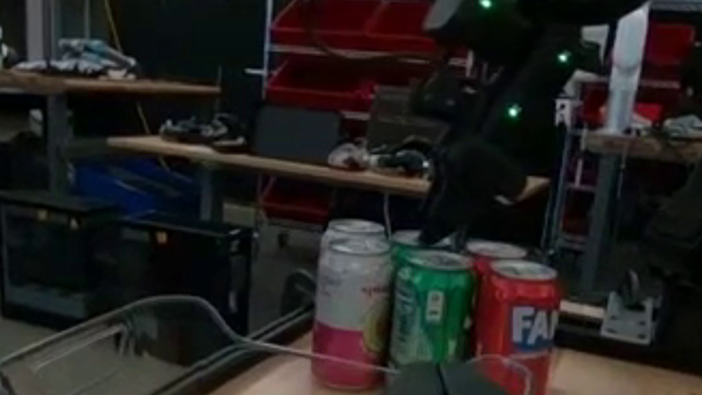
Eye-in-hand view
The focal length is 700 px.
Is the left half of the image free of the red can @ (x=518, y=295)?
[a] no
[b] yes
b
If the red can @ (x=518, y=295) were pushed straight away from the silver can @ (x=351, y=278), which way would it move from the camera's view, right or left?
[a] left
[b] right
b
